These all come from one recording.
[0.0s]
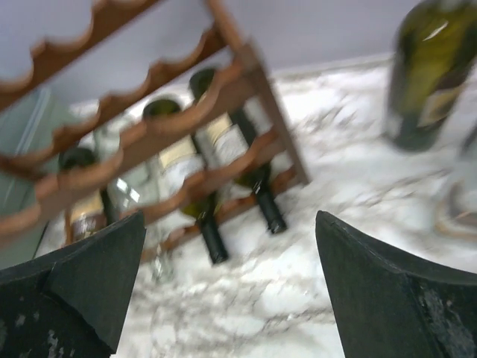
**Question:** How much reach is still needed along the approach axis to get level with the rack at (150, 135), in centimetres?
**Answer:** 11 centimetres

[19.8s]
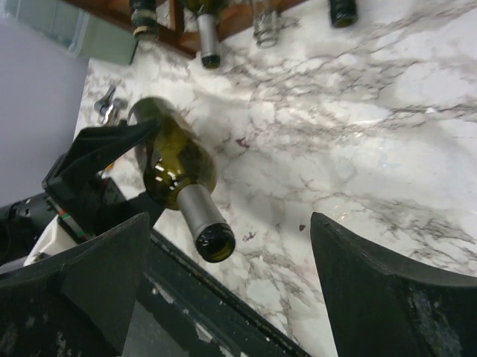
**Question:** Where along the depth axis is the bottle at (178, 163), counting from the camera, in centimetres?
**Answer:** 26 centimetres

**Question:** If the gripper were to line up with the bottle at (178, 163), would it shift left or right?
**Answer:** Left

